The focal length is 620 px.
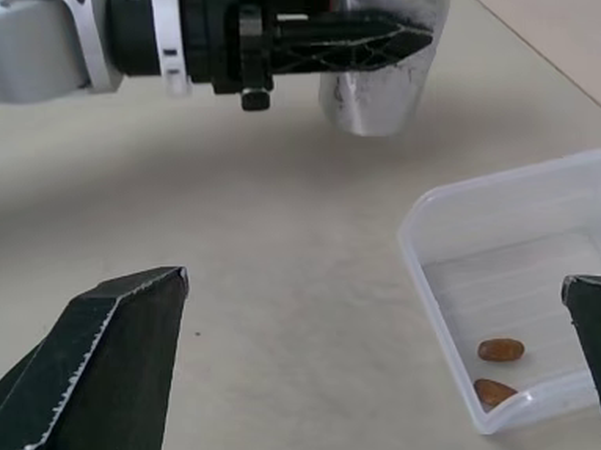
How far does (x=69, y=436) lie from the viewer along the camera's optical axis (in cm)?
6.2

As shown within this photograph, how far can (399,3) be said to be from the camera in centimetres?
26.4

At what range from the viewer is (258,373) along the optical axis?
0.260 meters

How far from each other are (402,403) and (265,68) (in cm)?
14.9

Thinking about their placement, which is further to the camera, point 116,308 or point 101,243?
point 101,243

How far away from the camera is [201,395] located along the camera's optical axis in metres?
0.256

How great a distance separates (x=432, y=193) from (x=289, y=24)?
9.9cm

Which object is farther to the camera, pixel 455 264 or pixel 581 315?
pixel 455 264

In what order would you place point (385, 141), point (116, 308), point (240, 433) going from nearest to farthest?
point (116, 308), point (240, 433), point (385, 141)

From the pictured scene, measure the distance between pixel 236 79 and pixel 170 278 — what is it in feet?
0.607

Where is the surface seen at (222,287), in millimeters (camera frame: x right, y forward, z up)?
(-36, 289, -29)

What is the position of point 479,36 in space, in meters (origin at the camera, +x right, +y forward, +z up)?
(0.116, 0.396, 0.122)

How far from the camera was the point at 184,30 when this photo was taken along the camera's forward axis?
0.257 metres

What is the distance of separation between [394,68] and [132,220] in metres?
0.151

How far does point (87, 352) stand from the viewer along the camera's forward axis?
0.068 m

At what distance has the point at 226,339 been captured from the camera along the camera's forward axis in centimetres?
27.2

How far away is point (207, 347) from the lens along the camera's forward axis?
0.271 metres

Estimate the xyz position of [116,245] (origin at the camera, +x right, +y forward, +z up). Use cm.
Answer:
(-9.1, 31.0, -1.0)

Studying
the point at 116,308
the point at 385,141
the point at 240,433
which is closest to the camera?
the point at 116,308

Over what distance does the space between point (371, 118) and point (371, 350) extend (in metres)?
0.117

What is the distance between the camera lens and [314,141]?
0.343 meters

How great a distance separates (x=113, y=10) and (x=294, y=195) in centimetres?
12.1
